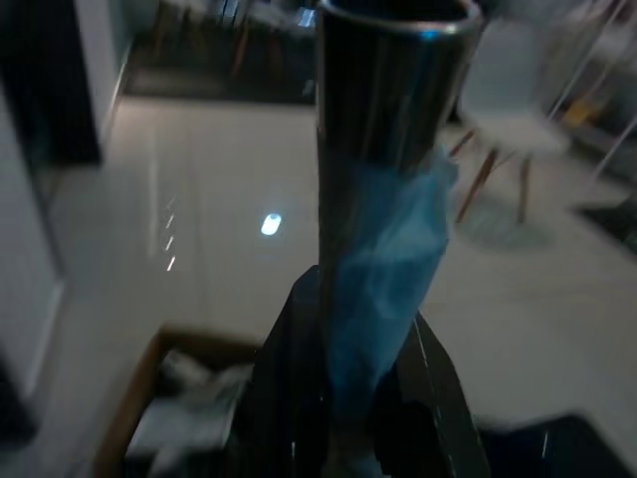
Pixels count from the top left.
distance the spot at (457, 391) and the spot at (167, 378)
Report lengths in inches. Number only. 32.5
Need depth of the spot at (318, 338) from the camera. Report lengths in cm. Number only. 6.9
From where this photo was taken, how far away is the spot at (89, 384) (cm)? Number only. 85.7
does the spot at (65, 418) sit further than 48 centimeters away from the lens yes
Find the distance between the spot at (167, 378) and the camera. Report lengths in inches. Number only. 30.7
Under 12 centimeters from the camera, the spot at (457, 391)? yes
